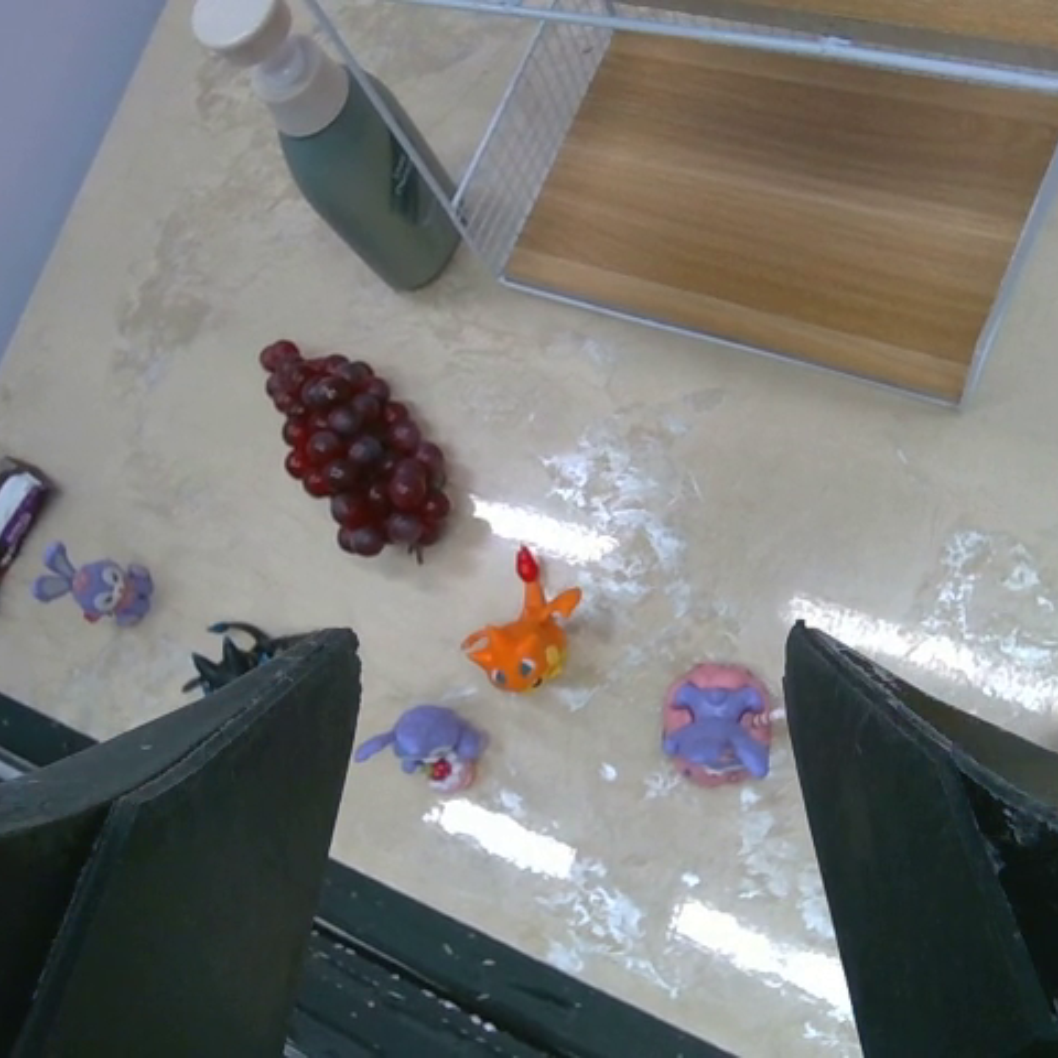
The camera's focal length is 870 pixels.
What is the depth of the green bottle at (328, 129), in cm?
47.8
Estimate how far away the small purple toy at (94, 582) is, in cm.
55.1
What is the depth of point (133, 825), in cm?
7.4
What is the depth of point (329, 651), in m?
0.132
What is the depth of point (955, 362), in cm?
46.3
